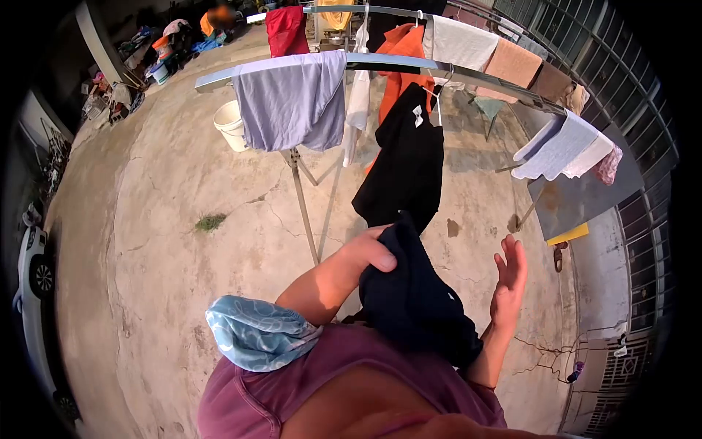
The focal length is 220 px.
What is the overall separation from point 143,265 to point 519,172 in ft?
8.59

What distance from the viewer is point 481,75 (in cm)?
206.2

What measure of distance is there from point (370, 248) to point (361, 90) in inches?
24.38

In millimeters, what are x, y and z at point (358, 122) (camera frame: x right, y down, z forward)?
(57, -360, 766)

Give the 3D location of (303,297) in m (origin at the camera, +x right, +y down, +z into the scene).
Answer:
(-0.061, 0.119, 0.326)

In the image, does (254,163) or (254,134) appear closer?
(254,134)

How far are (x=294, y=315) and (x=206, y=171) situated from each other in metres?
1.84

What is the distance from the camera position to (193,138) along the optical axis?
176.0 cm

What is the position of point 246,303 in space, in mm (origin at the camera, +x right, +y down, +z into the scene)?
(-101, 87, 207)

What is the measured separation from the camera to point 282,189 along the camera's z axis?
5.199 feet

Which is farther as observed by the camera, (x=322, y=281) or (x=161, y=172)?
(x=161, y=172)

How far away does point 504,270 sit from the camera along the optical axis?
0.33 metres

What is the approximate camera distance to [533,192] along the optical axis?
1558mm

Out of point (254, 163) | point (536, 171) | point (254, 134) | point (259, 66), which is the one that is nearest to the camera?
point (259, 66)

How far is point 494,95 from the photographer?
82.3 cm

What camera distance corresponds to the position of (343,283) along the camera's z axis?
30.6 centimetres

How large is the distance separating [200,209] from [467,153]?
229.8 cm

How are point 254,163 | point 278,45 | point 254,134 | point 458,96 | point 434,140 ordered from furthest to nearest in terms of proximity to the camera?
point 458,96, point 254,163, point 278,45, point 254,134, point 434,140

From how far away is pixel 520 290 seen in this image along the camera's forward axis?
26.0 cm

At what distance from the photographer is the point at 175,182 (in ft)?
5.20

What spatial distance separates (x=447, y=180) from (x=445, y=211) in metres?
0.28

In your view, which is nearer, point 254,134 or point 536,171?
point 254,134

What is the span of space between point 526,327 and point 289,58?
213.5 centimetres
